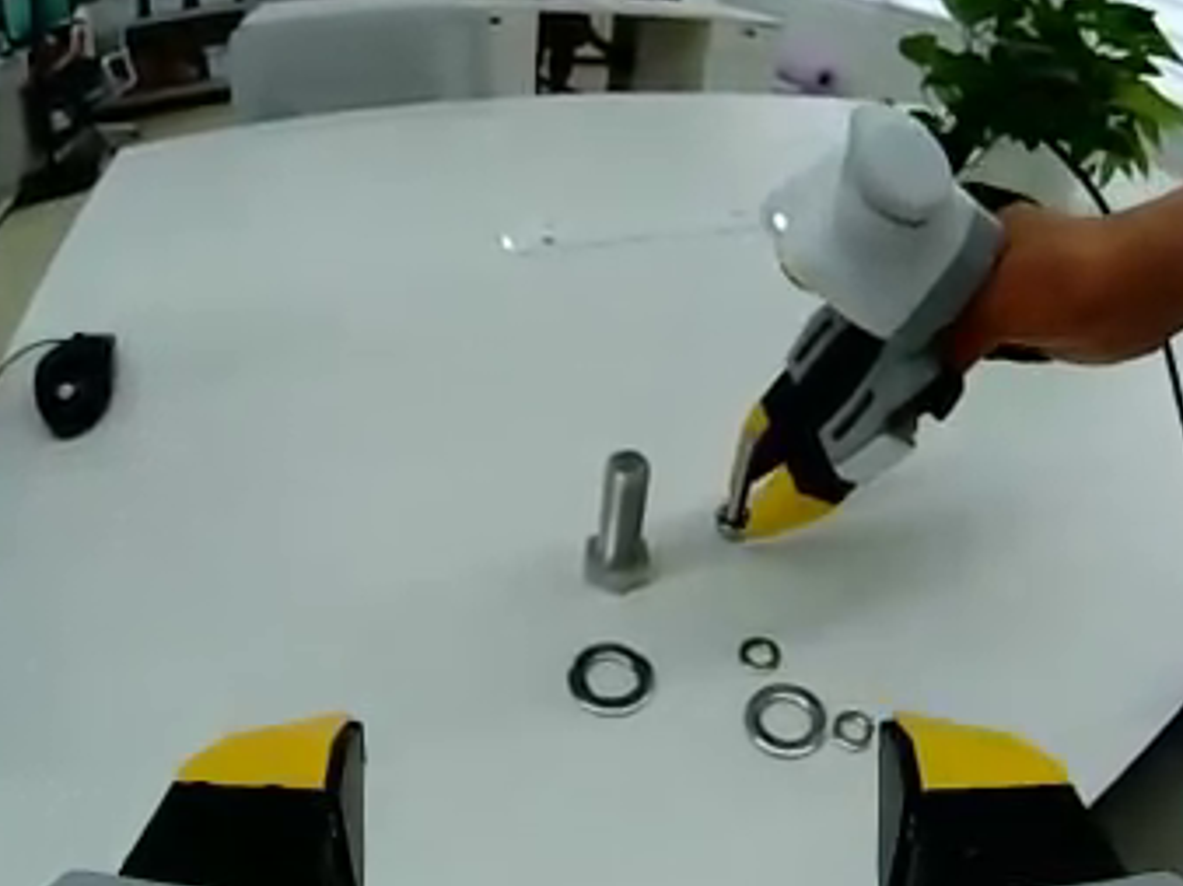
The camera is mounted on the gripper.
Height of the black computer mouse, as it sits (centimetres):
3.3
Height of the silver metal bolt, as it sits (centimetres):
6.7
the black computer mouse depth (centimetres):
39.1
